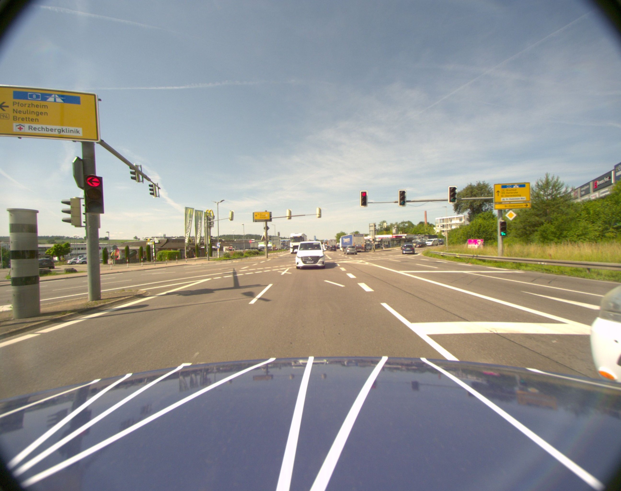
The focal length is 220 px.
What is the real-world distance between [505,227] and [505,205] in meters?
21.9

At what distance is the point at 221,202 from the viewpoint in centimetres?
3209

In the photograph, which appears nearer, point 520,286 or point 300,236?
point 520,286

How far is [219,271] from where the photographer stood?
16.3 metres

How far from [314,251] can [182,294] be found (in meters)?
8.26

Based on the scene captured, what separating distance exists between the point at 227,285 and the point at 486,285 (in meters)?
10.8

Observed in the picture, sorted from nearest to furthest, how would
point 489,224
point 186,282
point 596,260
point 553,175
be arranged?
1. point 186,282
2. point 596,260
3. point 553,175
4. point 489,224

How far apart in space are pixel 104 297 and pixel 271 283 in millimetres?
6116

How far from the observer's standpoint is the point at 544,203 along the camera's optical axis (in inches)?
997

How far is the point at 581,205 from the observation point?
27.7 metres

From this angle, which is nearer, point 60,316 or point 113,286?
point 60,316

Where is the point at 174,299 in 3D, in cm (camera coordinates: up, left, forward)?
(-175, 466, 741)

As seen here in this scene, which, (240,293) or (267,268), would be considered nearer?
(240,293)

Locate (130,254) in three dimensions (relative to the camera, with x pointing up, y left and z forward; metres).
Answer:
(-1.04, 28.30, 34.04)

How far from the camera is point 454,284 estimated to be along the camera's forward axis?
29.9 ft

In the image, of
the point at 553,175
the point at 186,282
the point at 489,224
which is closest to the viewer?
the point at 186,282

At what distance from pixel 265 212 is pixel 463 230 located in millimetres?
33806

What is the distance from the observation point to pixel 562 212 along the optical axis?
25.5 meters

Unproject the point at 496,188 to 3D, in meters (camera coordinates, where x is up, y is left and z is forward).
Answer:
(4.38, -13.63, 16.12)

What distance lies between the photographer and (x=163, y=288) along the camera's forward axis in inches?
391

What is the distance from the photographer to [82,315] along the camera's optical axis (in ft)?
18.3

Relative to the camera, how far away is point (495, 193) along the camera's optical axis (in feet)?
53.0

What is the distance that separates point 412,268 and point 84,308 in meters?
16.2
